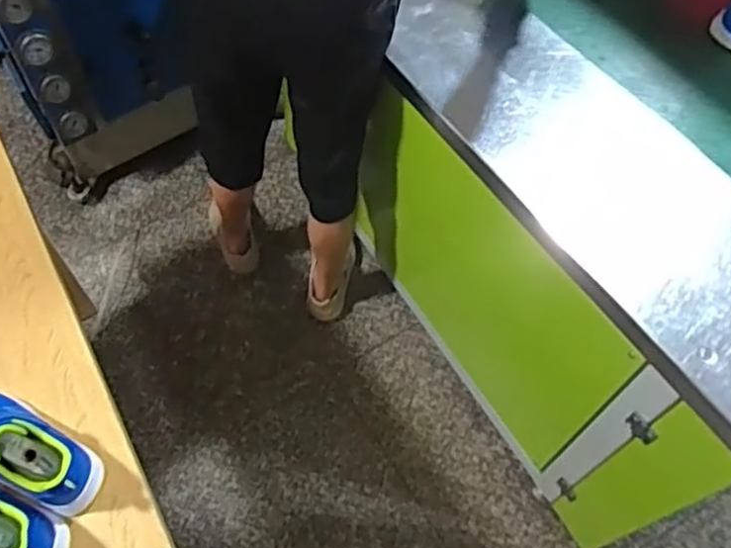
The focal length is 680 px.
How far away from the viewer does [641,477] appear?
4.218 ft

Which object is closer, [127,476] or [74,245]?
[127,476]

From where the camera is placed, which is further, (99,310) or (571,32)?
(99,310)

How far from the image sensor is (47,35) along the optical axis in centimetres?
131.1

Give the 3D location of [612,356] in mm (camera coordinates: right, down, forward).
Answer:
(416, 140, 1254)

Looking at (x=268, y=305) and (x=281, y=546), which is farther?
(x=268, y=305)

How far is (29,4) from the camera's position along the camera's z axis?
124.0 cm

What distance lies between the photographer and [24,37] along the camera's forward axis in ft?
4.140

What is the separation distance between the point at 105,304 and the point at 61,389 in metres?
0.953

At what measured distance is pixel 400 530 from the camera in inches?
55.36

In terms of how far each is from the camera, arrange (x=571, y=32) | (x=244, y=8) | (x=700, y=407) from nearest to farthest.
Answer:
(x=700, y=407)
(x=244, y=8)
(x=571, y=32)

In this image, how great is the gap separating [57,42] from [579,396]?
124.9 centimetres

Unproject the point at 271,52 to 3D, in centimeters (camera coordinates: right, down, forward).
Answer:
(-15.1, -34.8, 104.8)

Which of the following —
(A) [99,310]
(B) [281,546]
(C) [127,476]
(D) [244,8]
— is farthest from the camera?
(A) [99,310]

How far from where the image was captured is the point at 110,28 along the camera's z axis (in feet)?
4.594

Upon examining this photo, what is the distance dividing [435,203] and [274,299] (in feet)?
1.754

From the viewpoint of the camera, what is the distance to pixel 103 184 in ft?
5.770

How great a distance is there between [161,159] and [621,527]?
1352 millimetres

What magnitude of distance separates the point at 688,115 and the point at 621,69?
12.5cm

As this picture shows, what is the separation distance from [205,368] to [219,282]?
0.232 meters

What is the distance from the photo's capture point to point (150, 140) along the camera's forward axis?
1736 millimetres

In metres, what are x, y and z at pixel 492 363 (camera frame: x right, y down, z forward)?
(0.251, 0.183, 1.466)

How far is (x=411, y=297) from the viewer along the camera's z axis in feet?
5.025
